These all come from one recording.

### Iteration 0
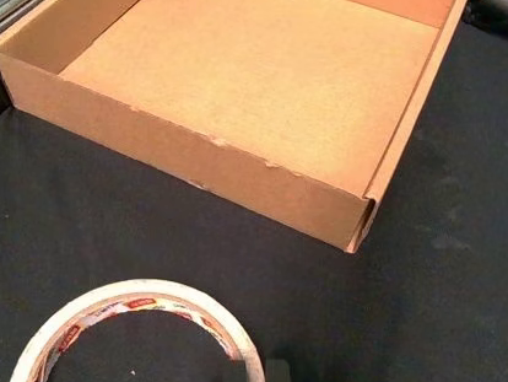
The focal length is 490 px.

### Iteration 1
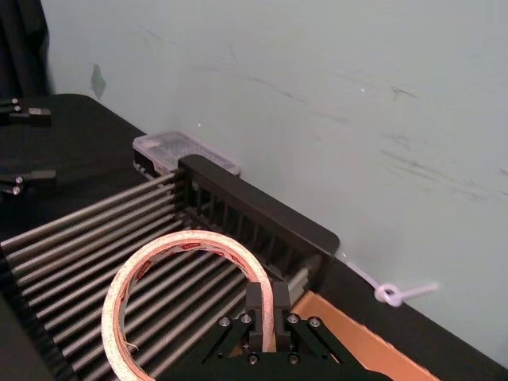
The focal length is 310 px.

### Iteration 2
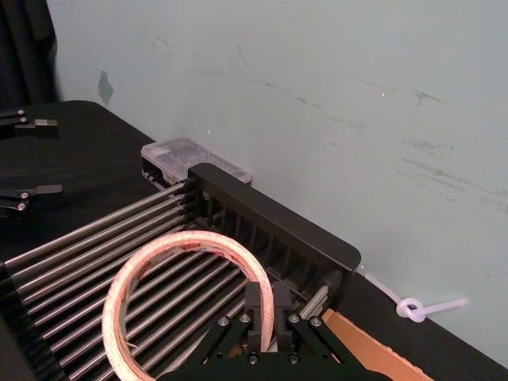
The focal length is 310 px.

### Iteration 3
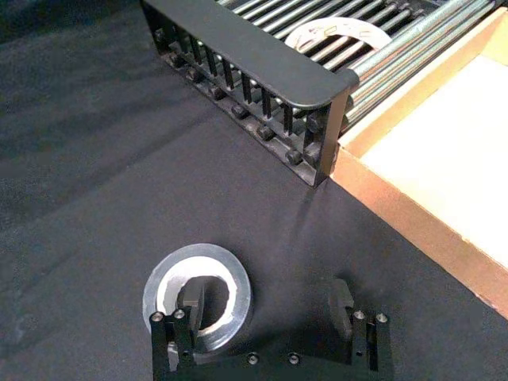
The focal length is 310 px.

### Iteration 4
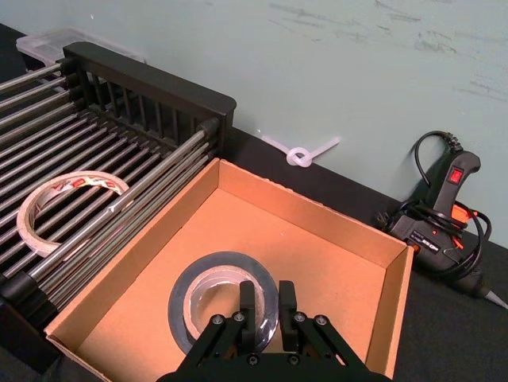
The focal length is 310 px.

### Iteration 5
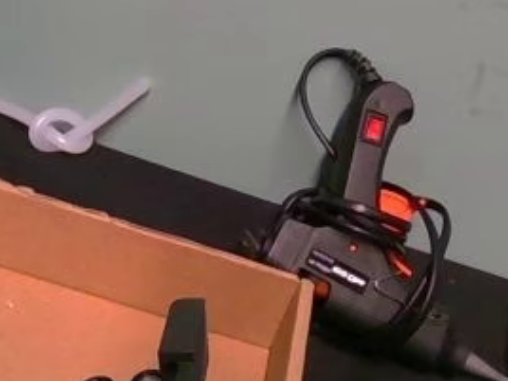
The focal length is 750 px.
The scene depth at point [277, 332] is 30.9 cm.
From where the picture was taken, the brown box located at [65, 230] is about 30.7 cm away.
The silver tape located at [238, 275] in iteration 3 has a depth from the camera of 17.1 cm.
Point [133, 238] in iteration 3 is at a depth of 21.5 cm.
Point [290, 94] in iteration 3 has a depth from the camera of 15.1 cm.
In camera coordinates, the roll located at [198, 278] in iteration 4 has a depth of 18.2 cm.
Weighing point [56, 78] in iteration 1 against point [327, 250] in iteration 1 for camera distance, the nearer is point [327, 250] in iteration 1.
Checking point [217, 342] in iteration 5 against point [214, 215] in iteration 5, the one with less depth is point [217, 342] in iteration 5.
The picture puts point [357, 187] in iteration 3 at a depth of 20.8 cm.
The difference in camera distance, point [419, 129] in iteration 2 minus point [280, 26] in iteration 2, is -6.1 cm.
